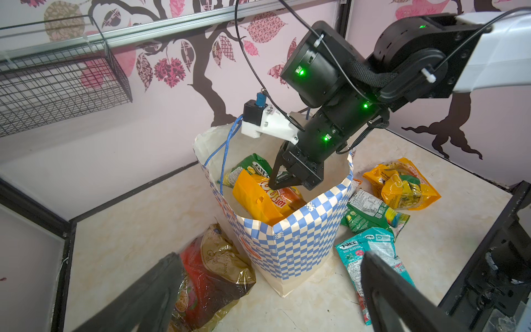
### What forward distance along the tool axis separates the fingertips from the dark brown-red packet at (213, 273)?
0.182 meters.

### Relative to my fingertips, how far to the side is the dark brown-red packet at (213, 273)?
0.114 meters left.

### From the gripper's perspective, how far above or below its aim is the dark brown-red packet at (213, 273)?
0.286 meters down.

